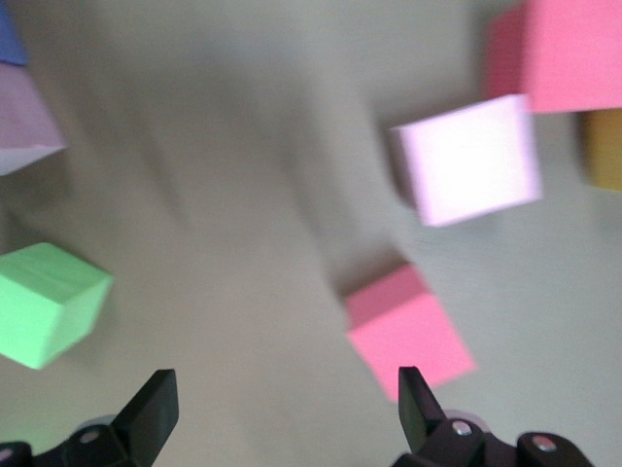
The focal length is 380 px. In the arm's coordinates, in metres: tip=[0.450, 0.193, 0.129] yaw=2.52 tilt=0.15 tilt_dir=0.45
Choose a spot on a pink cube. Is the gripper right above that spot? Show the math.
Pink cube: pixel (554, 53)
Where the gripper would land: (309, 270)
Offset right in the picture ≈ 0.133 m
Offset up in the picture ≈ 0.140 m
Picture right, in the arm's axes = (cos(yaw), sin(yaw)) = (cos(2.52), sin(2.52)) = (-0.813, 0.582)
Picture up, in the arm's axes = (-sin(yaw), cos(yaw)) = (-0.582, -0.813)
Move = offset right × picture right + offset up × picture up = 0.133 × (-0.813, 0.582) + 0.140 × (-0.582, -0.813) = (-0.190, -0.036) m
Goal = tip + move = (0.450, 0.193) + (-0.190, -0.036) = (0.260, 0.157) m
Length of the move = √((-0.190)² + (-0.036)²) = 0.193 m
Lined up (within 0.02 m)? 0.193 ≥ 0.02, so no
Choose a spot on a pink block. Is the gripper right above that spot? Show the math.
Pink block: pixel (400, 326)
Where the gripper would land: (309, 270)
Offset right in the picture ≈ 0.062 m
Offset up in the picture ≈ -0.017 m
Picture right, in the arm's axes = (cos(yaw), sin(yaw)) = (cos(2.52), sin(2.52)) = (-0.813, 0.582)
Picture up, in the arm's axes = (-sin(yaw), cos(yaw)) = (-0.582, -0.813)
Move = offset right × picture right + offset up × picture up = 0.062 × (-0.813, 0.582) + (-0.017) × (-0.582, -0.813) = (-0.041, 0.050) m
Goal = tip + move = (0.450, 0.193) + (-0.041, 0.050) = (0.409, 0.243) m
Length of the move = √((-0.041)² + 0.050²) = 0.065 m
Lined up (within 0.02 m)? 0.065 ≥ 0.02, so no
